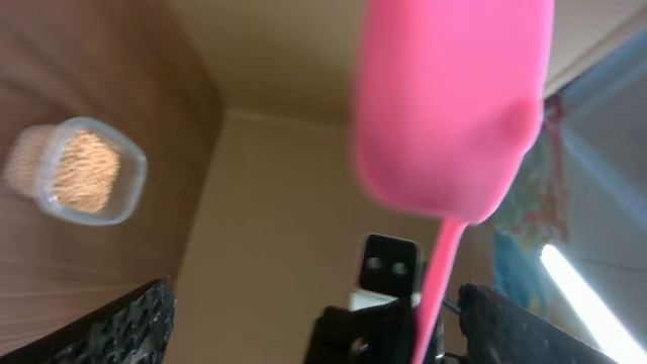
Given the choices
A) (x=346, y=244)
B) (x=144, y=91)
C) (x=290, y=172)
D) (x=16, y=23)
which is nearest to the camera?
(x=16, y=23)

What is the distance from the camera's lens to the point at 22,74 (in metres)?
0.362

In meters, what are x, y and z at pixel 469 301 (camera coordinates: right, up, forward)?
(0.043, -0.035, 0.096)

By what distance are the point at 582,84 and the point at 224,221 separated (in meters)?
3.132

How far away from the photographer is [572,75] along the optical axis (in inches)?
23.86

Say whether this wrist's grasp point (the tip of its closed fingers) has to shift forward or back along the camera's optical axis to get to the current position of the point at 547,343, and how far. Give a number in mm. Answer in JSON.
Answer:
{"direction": "back", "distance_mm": 32}

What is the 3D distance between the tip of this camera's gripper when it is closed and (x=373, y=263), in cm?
14.5

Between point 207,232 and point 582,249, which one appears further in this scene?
point 582,249

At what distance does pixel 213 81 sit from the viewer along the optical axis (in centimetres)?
83.7

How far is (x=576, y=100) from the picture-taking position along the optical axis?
2690 mm

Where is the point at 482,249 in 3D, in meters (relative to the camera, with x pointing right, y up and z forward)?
(0.401, -0.167, 0.824)

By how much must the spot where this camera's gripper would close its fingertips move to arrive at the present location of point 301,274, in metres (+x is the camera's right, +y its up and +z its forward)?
(-0.054, -0.193, 0.718)

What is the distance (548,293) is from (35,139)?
282.3 centimetres

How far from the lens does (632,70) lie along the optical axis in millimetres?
2320

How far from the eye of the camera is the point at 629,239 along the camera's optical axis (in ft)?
7.552

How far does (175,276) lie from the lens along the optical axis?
81.6 cm

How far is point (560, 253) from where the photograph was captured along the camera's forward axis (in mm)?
2202

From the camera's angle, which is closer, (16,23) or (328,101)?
(16,23)

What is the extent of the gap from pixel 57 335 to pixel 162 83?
65.3cm

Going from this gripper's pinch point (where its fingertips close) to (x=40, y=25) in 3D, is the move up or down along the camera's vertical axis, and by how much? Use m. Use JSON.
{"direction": "up", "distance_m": 0.214}

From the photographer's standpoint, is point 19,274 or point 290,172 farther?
point 290,172

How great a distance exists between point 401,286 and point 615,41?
1.905ft

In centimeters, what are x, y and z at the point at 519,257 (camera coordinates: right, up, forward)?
(144.7, -55.1, 241.4)

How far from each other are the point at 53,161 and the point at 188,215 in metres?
0.507

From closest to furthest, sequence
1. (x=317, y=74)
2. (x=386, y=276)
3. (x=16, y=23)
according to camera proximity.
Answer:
(x=386, y=276), (x=16, y=23), (x=317, y=74)

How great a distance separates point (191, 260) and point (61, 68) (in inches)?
21.81

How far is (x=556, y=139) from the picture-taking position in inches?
105.10
